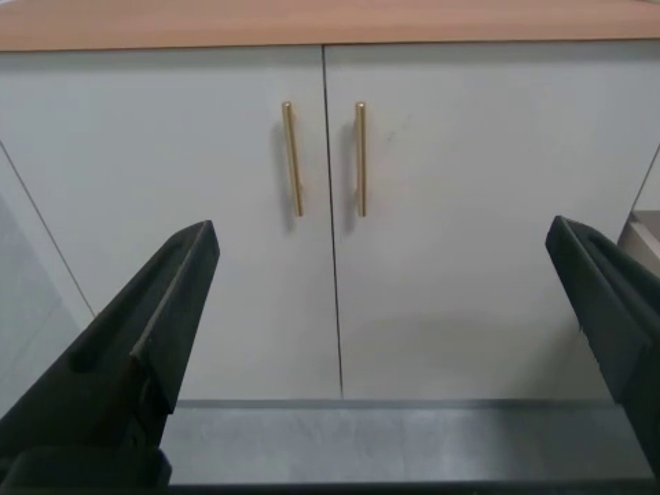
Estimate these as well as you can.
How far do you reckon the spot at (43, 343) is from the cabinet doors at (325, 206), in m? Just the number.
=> 0.471
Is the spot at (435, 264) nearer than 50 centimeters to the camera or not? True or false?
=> false
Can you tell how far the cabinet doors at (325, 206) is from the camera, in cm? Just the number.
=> 58.2
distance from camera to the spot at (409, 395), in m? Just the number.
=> 0.841
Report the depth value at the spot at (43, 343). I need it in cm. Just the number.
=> 67.8
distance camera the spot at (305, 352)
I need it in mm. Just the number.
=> 770
